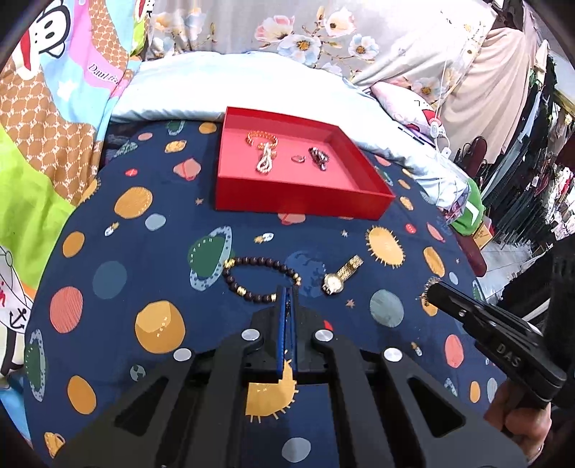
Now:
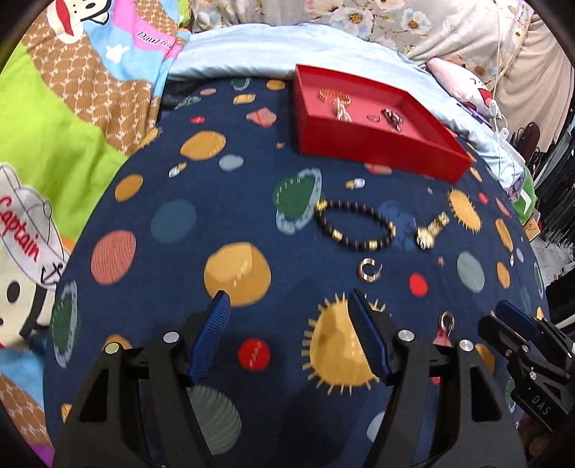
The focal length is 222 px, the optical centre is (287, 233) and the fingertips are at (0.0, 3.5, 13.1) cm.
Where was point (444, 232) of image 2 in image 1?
[356, 274]
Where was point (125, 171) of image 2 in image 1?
[70, 226]
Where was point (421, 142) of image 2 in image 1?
[334, 187]
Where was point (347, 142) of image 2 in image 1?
[259, 196]
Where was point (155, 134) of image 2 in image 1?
[95, 186]
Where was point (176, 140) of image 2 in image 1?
[111, 197]
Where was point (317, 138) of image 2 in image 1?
[230, 195]
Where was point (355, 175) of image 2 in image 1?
[266, 229]
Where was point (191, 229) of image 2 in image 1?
[123, 286]
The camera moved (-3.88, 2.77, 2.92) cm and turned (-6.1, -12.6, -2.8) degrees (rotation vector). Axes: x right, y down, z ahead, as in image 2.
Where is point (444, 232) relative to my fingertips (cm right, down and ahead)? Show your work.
Same point in image 1: (356, 274)
Lens distortion: too large to triangulate
Depth ≈ 19.7 cm
Right of the camera ≈ 17.1 cm
Down from the camera ≈ -0.1 cm
From the fingertips = (right, down, depth) - fingertips = (17.1, -0.1, 19.7) - (0.0, 3.5, 13.1) = (17.1, -3.6, 6.6) cm
Would closing now pinch that exact spot? no
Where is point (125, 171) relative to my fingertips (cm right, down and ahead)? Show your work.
Same point in image 1: (70, 226)
Lens distortion: too large to triangulate
Depth ≈ 18.9 cm
Right of the camera ≈ -17.9 cm
Down from the camera ≈ -6.9 cm
From the fingertips = (right, down, depth) - fingertips = (-17.9, -6.9, 18.9) - (0.0, 3.5, 13.1) = (-17.9, -10.4, 5.8) cm
Would closing now pinch that exact spot? no
